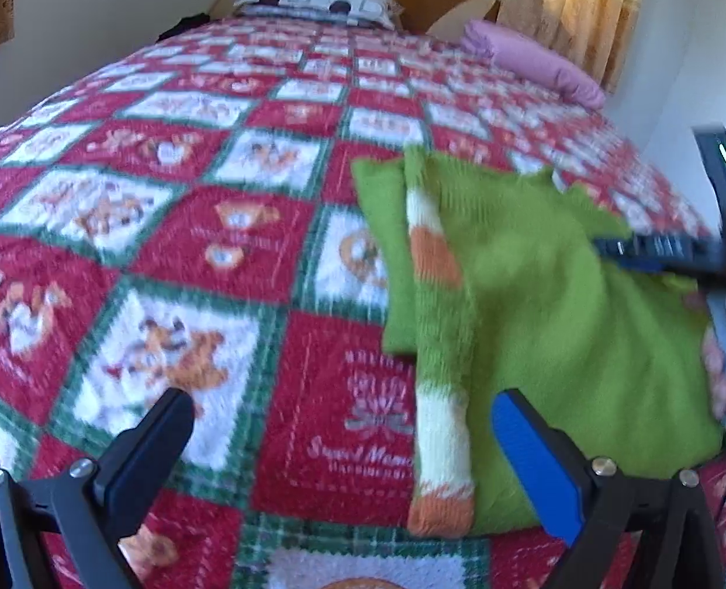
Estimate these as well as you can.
proximity winner the spot at (536,492) vs the patchwork quilt at (175,253)	spot at (536,492)
the spot at (478,582) / the patchwork quilt at (175,253) distance (cm)	21.4
the spot at (489,312) z distance from camera (cm)	16.9
range to the spot at (478,582) (cm)	9.8
distance from camera to the spot at (550,186) (cm)	31.1
direct distance the spot at (550,186)–the spot at (489,312) (cm)	22.4
